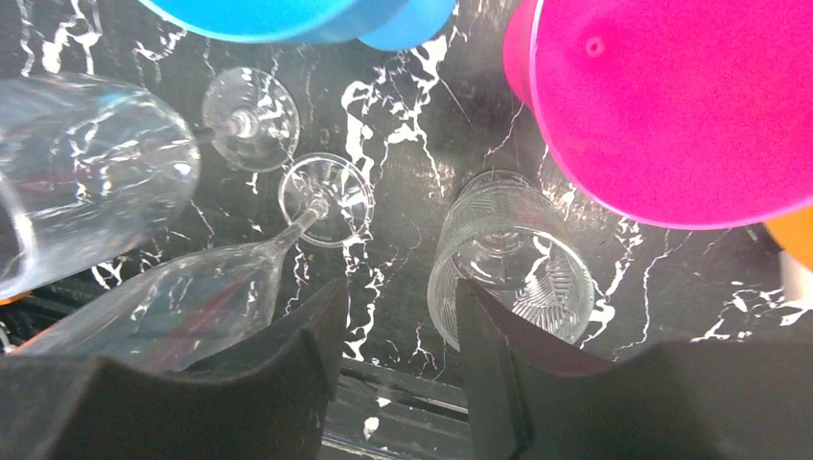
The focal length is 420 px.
Exercise: find the lateral displacement from the fingertips to the pink cup at [721, 167]. Tell me briefly. Roughly 3.3 inches to the right for the pink cup at [721, 167].
